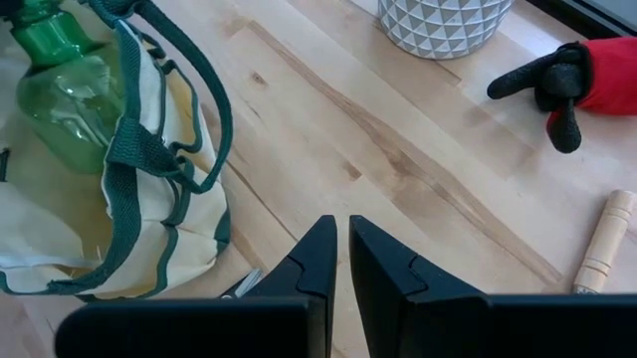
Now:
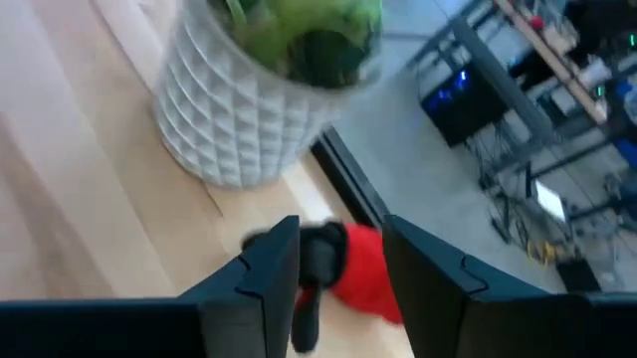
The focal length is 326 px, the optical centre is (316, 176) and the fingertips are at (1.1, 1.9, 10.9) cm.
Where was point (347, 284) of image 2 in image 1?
[598, 93]
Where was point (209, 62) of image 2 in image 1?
out of view
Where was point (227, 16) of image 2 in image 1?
out of view
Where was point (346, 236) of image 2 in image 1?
[586, 50]
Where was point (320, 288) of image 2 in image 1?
[571, 103]
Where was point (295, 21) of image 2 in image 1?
out of view
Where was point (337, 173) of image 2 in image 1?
[560, 2]
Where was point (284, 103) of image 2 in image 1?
out of view
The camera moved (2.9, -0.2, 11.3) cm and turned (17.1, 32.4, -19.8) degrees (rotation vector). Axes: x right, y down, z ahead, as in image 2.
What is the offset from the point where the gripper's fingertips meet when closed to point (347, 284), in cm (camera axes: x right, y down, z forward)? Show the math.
Same point in image 1: (598, 93)
Lens distortion: small
With the camera's turn undone = (598, 93) rotated by (-17.1, -32.4, 19.8) degrees = (360, 249)
Disparity in y = 249 − 284 = -35 px
Pixels from centre = 249 − 176 = 73 px
Depth = (focal length × move down − pixels from centre × move ahead) / disparity = (326 × (-0.2) − 73 × 11.3) / (-35) = (-65.2 − 824.9) / (-35) = -890.1 / (-35) = 25.4 cm
Right of the camera = (x − centre x) × depth / focal length = (347 − 316) × 25.4 / 326 = 2.4 cm
Down from the camera = (y − centre y) × depth / focal length = (284 − 176) × 25.4 / 326 = 8.4 cm
From the fingertips = (right, down, depth) − fingertips = (2.4, 8.4, 25.4) − (1.1, 1.9, 10.9) = (1.3, 6.5, 14.5) cm
Is that point where the fingertips would close? no
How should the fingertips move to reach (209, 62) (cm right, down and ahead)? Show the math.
Same point in image 1: out of view, so can't triangulate
Depth ≈ 18.4 cm
Right of the camera = (x − centre x) × depth / focal length = (209 − 316) × 18.4 / 326 = -6.0 cm
Down from the camera = (y − centre y) × depth / focal length = (62 − 176) × 18.4 / 326 = -6.4 cm
From the fingertips = (right, down, depth) − fingertips = (-6.0, -6.4, 18.4) − (1.1, 1.9, 10.9) = (-7.1, -8.3, 7.5) cm
Is that point where the fingertips would close? no
